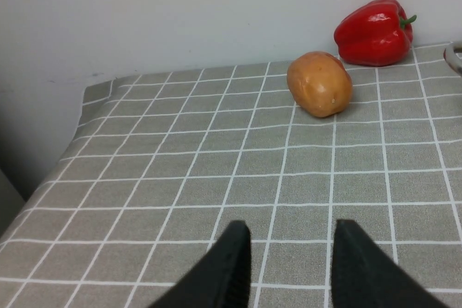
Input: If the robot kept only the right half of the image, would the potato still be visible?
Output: yes
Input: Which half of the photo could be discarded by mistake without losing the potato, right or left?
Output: left
